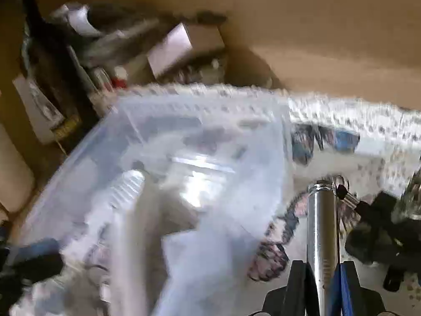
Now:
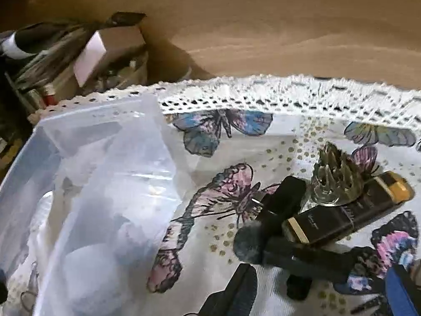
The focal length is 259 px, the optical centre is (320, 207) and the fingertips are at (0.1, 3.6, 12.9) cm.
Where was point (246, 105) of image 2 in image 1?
[336, 124]
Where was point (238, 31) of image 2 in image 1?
[317, 50]
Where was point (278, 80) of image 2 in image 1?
[367, 105]
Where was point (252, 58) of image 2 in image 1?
[330, 78]
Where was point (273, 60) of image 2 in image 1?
[350, 83]
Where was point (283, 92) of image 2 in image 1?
[370, 116]
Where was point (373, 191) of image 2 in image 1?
out of view
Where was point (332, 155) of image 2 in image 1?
out of view
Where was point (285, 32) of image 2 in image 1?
[362, 58]
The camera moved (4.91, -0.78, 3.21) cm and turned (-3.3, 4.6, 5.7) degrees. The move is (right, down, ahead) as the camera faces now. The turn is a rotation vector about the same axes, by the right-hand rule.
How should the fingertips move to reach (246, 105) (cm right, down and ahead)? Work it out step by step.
Match in image 1: (336, 124)
Lens distortion: too large to triangulate
Estimated depth ≈ 19.8 cm
Right of the camera ≈ -6.2 cm
Down from the camera ≈ -8.5 cm
Offset = (right, down, depth) - fingertips = (-6.2, -8.5, 19.8) - (0.1, 3.6, 12.9) = (-6.3, -12.1, 6.9) cm
Between the fingers? no
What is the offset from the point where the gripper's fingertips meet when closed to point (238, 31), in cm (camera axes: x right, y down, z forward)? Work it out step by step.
Match in image 1: (317, 50)
Lens distortion: too large to triangulate
Estimated depth ≈ 22.0 cm
Right of the camera ≈ -8.8 cm
Down from the camera ≈ -18.9 cm
Offset = (right, down, depth) - fingertips = (-8.8, -18.9, 22.0) - (0.1, 3.6, 12.9) = (-8.9, -22.5, 9.1) cm
Between the fingers? no
